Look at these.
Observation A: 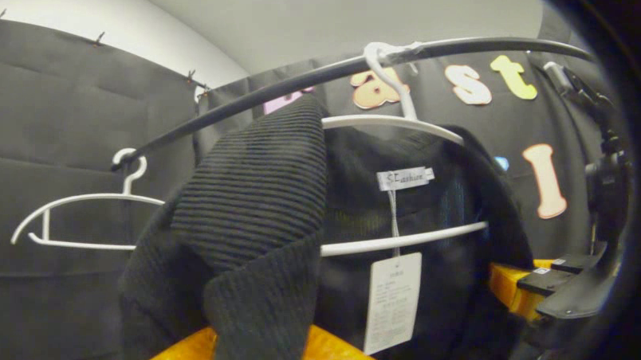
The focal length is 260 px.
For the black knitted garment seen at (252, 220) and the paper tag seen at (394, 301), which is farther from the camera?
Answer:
The paper tag
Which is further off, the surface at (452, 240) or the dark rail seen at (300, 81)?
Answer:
The dark rail seen at (300, 81)
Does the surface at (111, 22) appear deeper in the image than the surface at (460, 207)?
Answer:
Yes
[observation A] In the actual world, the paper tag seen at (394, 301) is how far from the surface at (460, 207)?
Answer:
11.2 centimetres
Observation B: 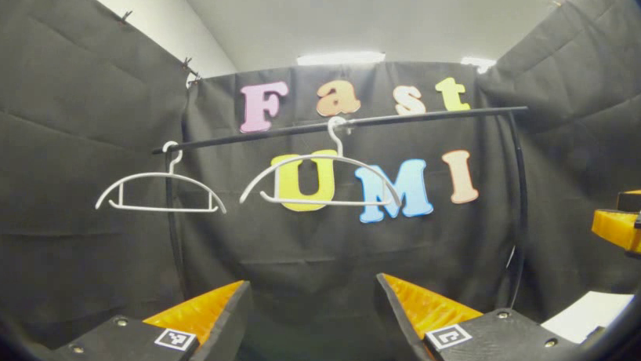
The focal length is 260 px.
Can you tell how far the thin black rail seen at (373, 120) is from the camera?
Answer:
50.6 centimetres
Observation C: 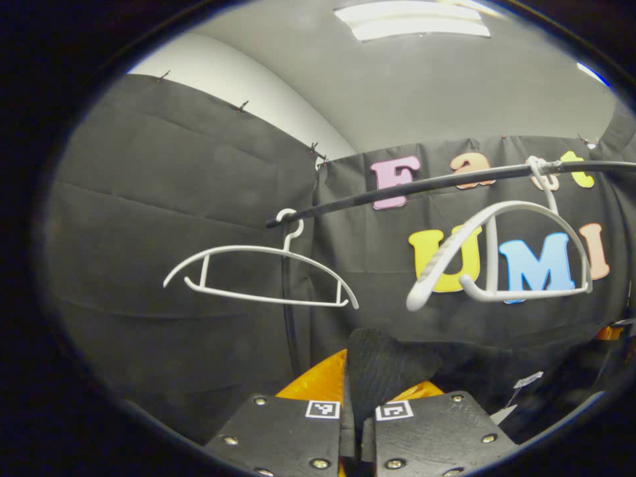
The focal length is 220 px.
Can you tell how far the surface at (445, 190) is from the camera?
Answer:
87.1 centimetres
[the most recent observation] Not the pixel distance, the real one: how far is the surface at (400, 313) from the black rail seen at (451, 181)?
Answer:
73.0 centimetres
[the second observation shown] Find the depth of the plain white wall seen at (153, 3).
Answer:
113.8 centimetres
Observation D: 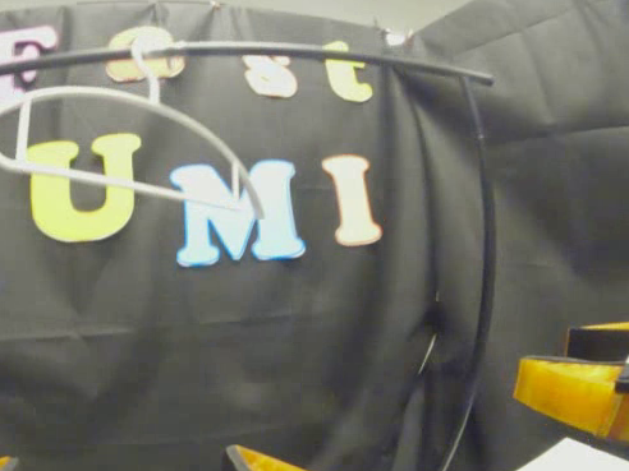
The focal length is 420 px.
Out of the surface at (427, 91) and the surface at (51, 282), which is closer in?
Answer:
The surface at (51, 282)
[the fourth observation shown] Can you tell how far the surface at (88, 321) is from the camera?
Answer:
82.1 centimetres
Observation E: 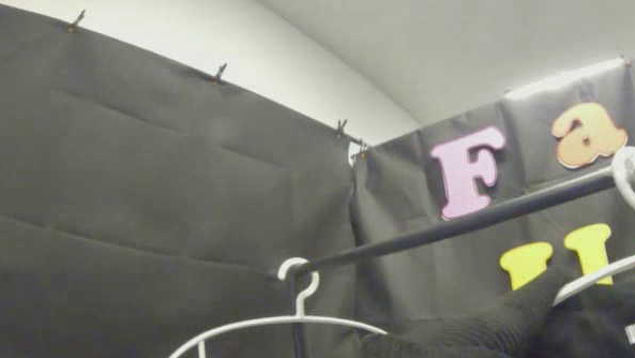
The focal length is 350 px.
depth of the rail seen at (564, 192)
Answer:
22.7 centimetres
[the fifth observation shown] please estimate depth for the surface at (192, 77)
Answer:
117.1 centimetres
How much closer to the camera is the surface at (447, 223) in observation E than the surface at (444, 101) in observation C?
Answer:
118.1 centimetres
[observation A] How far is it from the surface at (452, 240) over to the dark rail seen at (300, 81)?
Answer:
22.7 centimetres
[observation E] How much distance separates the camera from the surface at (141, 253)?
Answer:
75.5 centimetres
